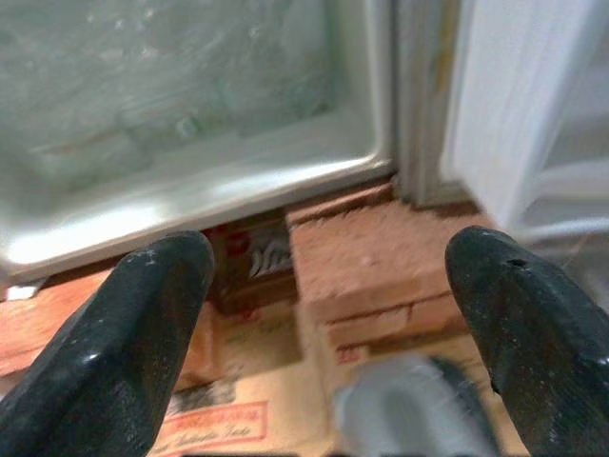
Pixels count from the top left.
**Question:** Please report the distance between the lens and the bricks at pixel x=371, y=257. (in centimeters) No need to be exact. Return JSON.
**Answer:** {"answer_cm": 36}

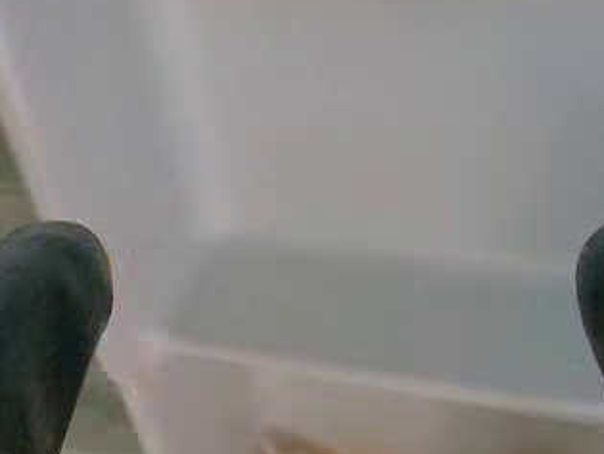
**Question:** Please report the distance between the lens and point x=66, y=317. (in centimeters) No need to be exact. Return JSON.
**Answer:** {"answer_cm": 9}

